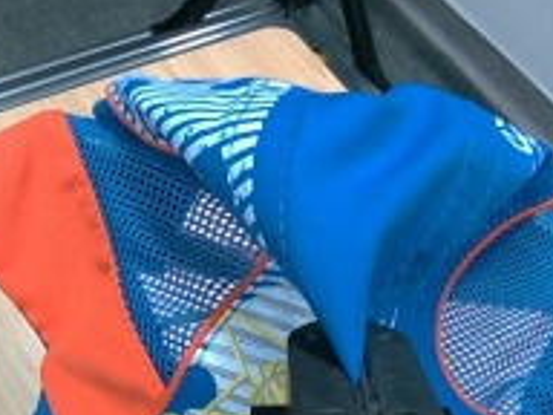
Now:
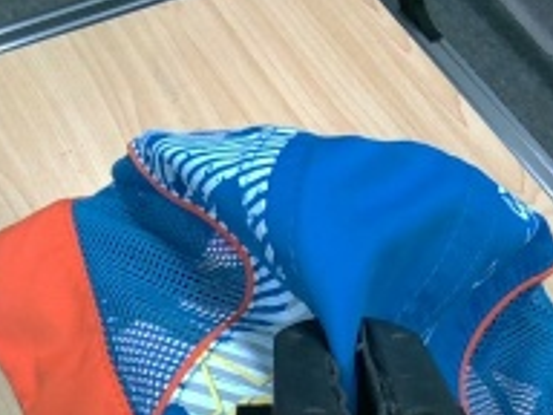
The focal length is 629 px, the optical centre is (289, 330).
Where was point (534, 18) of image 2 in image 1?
[481, 72]
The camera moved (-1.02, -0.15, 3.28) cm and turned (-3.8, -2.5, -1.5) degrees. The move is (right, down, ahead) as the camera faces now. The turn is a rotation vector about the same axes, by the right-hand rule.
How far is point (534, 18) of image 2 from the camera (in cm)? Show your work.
Match in image 1: (481, 72)
Lens distortion: small
Corrected for the turn = (481, 72) rotated by (3.8, 2.5, 1.5) degrees = (525, 23)
Disparity in x = 525 - 534 = -9 px, too small to triangulate
Depth by eye ≈ 142.8 cm
